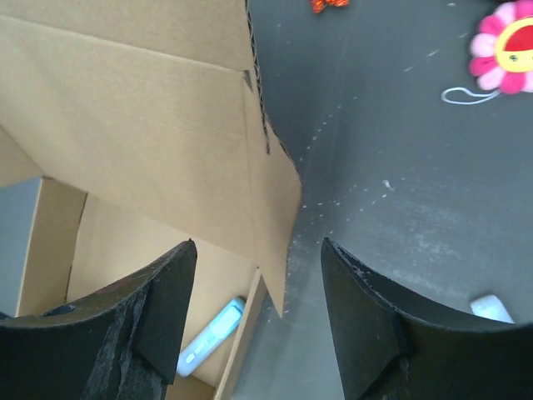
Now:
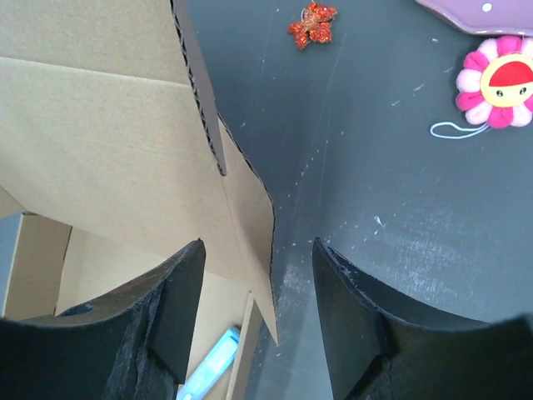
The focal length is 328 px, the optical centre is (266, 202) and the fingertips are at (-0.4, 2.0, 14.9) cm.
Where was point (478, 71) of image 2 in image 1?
[494, 35]
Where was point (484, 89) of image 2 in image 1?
[498, 54]
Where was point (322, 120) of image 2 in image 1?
[336, 85]
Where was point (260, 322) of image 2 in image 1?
[264, 294]
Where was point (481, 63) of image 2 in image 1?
[497, 27]
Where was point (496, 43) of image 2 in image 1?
[514, 7]
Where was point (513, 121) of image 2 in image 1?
[525, 86]
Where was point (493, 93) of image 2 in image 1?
[507, 58]
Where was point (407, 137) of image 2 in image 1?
[419, 102]
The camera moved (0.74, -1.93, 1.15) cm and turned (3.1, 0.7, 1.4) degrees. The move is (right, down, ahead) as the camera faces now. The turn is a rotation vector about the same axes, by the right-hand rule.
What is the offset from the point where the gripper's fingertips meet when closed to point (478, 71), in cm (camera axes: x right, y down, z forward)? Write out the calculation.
Same point in image 1: (494, 35)
Lens distortion: small
Corrected for the turn = (494, 35) rotated by (-3.1, -0.7, -1.4) degrees = (479, 53)
Disparity in y = 53 - 71 = -18 px
Pixels from centre = 53 - 202 = -149 px
Depth = (focal length × move down - pixels from centre × move ahead) / disparity = (328 × (-1.93) - (-149) × 1.15) / (-18) = (-633.04 - (-171.35)) / (-18) = -461.69 / (-18) = 25.6 cm
Right of the camera ≈ 16.8 cm
Down from the camera ≈ -10.5 cm
Offset = (right, down, depth) - fingertips = (16.8, -10.5, 25.6) - (-0.4, 2.0, 14.9) = (17.2, -12.5, 10.7) cm
Between the fingers? no
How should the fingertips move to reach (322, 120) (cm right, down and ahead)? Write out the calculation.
Same point in image 1: (336, 85)
Lens distortion: small
Corrected for the turn = (336, 85) rotated by (-3.1, -0.7, -1.4) degrees = (328, 103)
Disparity in y = 103 - 120 = -17 px
Pixels from centre = 103 - 202 = -99 px
Depth = (focal length × move down - pixels from centre × move ahead) / disparity = (328 × (-1.93) - (-99) × 1.15) / (-17) = (-633.04 - (-113.85)) / (-17) = -519.19 / (-17) = 30.5 cm
Right of the camera = (x - centre x) × depth / focal length = (322 - 266) × 30.5 / 328 = 5.2 cm
Down from the camera = (y - centre y) × depth / focal length = (120 - 202) × 30.5 / 328 = -7.6 cm
Offset = (right, down, depth) - fingertips = (5.2, -7.6, 30.5) - (-0.4, 2.0, 14.9) = (5.6, -9.6, 15.6) cm
Between the fingers? no
